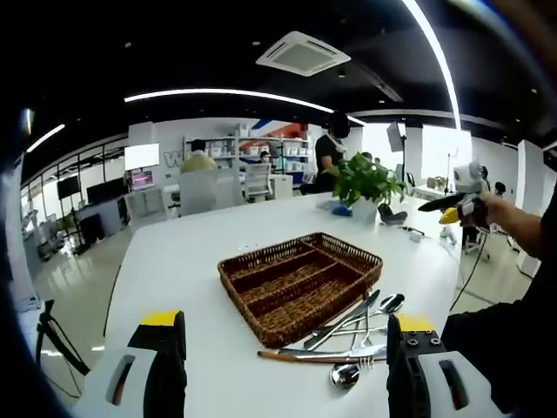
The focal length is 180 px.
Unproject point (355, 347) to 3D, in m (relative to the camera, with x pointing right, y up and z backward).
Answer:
(0.113, -0.205, -0.248)

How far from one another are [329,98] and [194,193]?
4.452 m

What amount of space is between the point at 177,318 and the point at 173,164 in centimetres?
519.4

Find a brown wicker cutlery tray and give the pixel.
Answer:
(262, 266)

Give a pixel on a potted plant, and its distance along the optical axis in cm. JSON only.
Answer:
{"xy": [365, 183], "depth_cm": 73.7}

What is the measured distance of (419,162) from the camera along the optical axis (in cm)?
372.9

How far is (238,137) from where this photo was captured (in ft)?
14.753

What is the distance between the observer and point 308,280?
0.381 m

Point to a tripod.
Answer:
(52, 335)

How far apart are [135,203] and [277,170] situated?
10.635ft

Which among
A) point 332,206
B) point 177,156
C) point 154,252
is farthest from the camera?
point 177,156

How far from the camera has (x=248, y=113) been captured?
4.408 meters

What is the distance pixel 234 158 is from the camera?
4.691 m

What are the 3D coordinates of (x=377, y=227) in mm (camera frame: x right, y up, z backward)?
(405, -7, -773)

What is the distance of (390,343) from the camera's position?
77 mm

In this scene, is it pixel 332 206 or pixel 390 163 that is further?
pixel 390 163

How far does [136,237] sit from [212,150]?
4.512 meters

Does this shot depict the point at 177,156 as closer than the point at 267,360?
No

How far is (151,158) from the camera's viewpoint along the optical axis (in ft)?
7.012

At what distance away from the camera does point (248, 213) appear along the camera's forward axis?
988 millimetres
